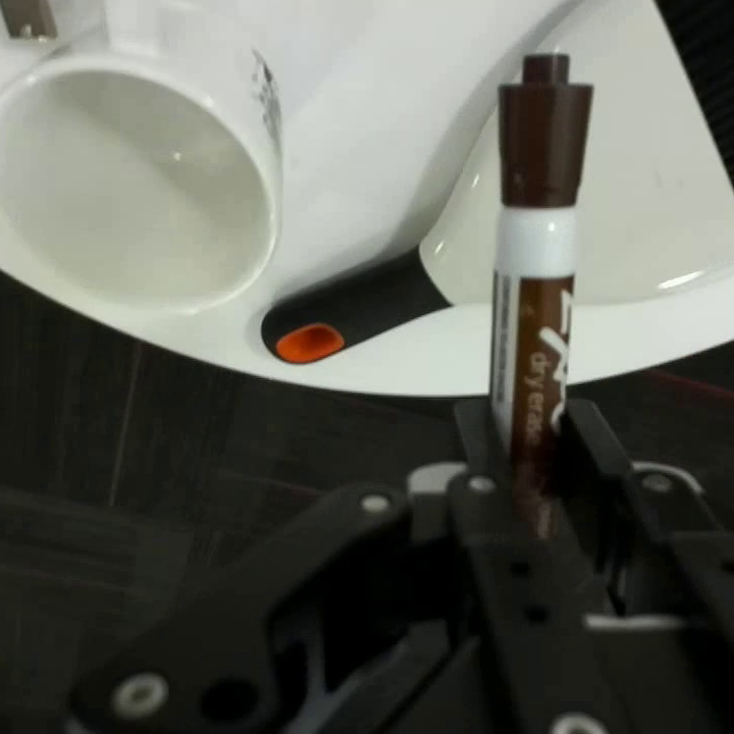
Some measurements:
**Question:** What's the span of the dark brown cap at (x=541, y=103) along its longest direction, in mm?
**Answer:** About 30 mm.

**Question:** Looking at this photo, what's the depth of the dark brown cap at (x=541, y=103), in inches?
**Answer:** Estimated at 5.8 in.

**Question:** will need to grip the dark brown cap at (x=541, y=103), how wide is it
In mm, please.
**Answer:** 17 mm, roughly.

